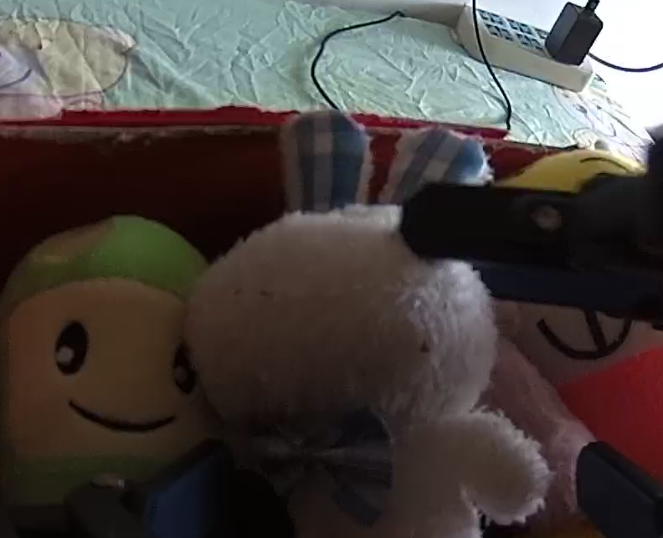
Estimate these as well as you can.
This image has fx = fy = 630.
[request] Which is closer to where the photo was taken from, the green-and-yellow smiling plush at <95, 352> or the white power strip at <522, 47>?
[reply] green-and-yellow smiling plush
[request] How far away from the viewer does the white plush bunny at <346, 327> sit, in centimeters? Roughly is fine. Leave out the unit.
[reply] 13
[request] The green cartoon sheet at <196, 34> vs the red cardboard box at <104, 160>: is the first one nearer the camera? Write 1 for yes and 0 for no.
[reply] 0
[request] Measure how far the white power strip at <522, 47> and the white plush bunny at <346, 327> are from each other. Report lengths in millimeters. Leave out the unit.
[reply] 619
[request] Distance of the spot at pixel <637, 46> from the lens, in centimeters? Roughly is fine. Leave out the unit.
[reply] 83
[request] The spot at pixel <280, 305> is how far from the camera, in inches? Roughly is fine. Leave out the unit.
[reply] 5
